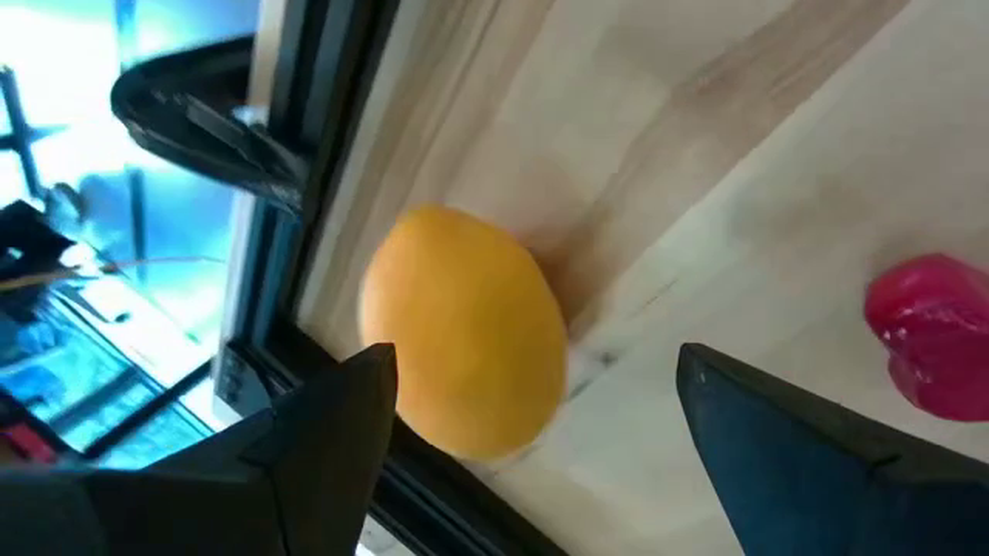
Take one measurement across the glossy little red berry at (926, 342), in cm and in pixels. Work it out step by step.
Real span ≈ 3.1 cm
Endpoints: (926, 255), (926, 411)
Span in pixels = 411 - 255 = 156 px
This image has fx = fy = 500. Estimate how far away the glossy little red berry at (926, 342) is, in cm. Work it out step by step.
Distance = focal length * real span / span in pixels = 500 * 3.1 / 156 = 9.9 cm
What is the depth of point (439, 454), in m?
0.230
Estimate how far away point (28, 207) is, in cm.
217.0
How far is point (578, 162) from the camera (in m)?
0.126
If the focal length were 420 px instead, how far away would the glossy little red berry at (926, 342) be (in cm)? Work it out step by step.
Distance = focal length * real span / span in pixels = 420 * 3.1 / 156 = 8.3 cm
